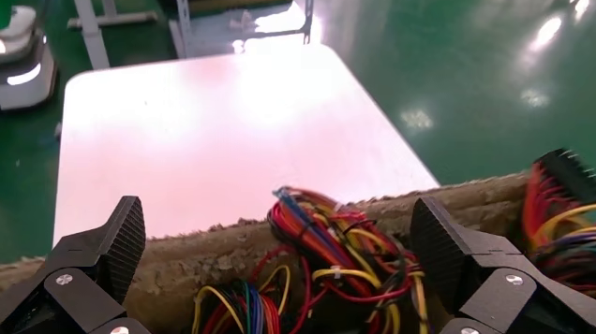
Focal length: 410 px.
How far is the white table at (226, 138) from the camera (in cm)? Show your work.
Actual span ≈ 57.9 cm
Endpoints: (59, 164), (385, 115)
Span in the image = sqrt((385 - 59)^2 + (164 - 115)^2) = 330 px
Depth = focal length * actual span / span in the image = 410 * 57.9 / 330 = 71.9 cm
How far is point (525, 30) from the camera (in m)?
2.275
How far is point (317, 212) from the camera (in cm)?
23.3
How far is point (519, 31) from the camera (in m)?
2.267
